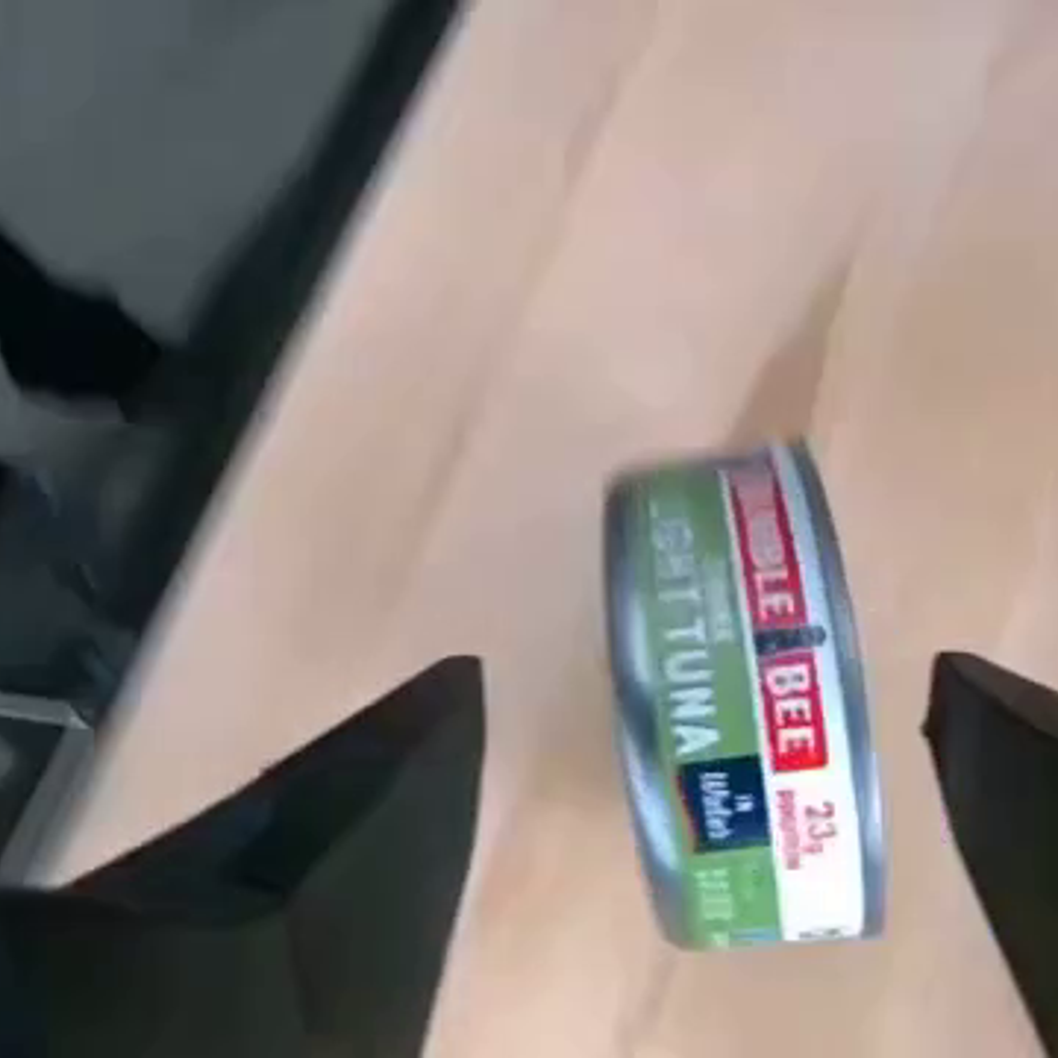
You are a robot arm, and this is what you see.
> Actual length of the green-labelled round tuna tin at <745, 697>, please.
approximately 71 millimeters
> Measure the width of the green-labelled round tuna tin at <745, 697> from the image.
approximately 33 millimeters
> Estimate the distance between the camera and the green-labelled round tuna tin at <745, 697>.
approximately 129 millimeters
